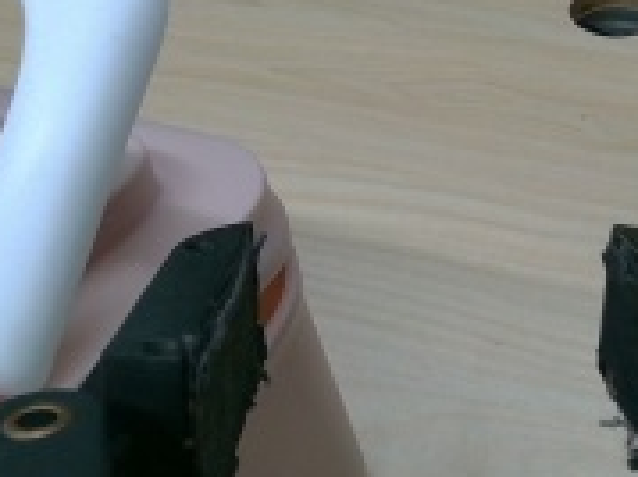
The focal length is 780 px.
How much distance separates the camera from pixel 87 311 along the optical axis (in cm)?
14.9

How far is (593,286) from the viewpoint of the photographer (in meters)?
0.301

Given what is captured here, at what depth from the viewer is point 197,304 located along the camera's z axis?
0.080m

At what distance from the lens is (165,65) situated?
45.4cm

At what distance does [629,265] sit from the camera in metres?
0.090

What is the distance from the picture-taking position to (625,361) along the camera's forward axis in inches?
3.61

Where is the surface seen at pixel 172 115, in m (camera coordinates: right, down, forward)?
(-0.078, -0.066, 0.423)

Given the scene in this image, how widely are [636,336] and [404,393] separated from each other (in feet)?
0.684

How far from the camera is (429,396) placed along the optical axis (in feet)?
0.944

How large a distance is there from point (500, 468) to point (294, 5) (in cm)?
30.7

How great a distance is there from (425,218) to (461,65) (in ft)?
0.342

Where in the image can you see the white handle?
[40, 94]

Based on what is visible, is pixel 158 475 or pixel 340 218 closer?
pixel 158 475

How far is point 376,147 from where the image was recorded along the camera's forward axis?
0.375 m

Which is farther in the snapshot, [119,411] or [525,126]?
[525,126]

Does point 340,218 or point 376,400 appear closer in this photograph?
point 376,400

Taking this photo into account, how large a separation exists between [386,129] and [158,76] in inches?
5.79

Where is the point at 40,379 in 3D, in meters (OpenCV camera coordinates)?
(-0.046, 0.023, 0.131)
